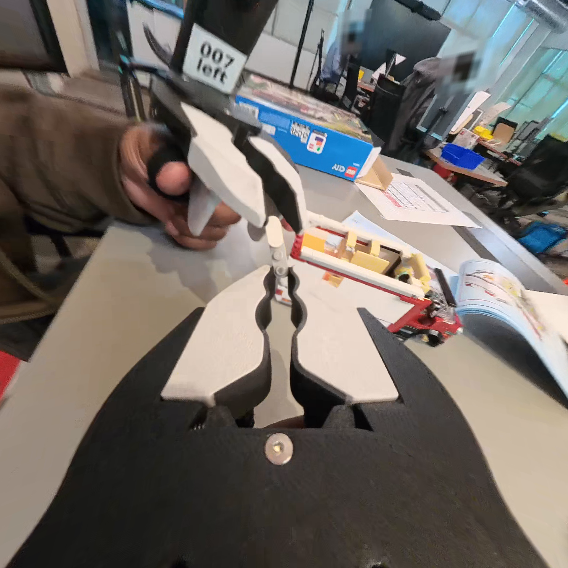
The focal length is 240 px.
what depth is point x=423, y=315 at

22.8 centimeters

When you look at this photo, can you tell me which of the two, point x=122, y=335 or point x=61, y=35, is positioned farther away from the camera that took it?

point x=61, y=35

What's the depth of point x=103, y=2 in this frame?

295.4 centimeters

